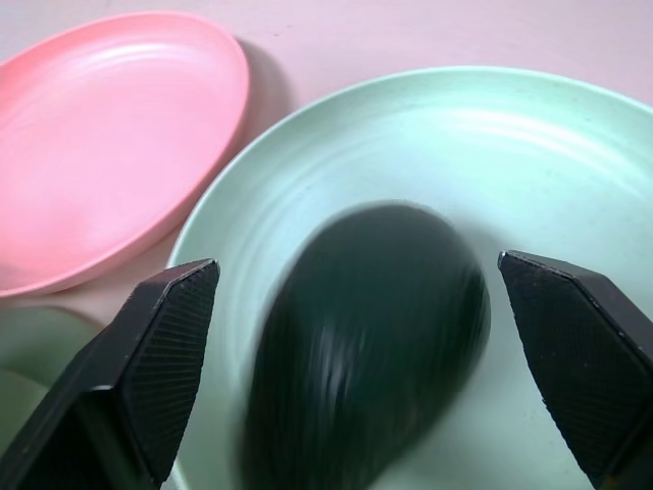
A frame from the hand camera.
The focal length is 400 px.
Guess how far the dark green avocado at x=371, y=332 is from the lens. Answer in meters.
~0.092 meters
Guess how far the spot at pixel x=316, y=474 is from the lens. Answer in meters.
~0.084 meters
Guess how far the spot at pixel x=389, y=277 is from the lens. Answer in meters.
~0.100 meters
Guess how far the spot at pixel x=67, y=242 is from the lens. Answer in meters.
~0.183 meters
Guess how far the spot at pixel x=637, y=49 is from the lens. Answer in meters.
~0.183 meters
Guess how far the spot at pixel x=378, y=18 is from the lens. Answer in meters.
~0.231 meters
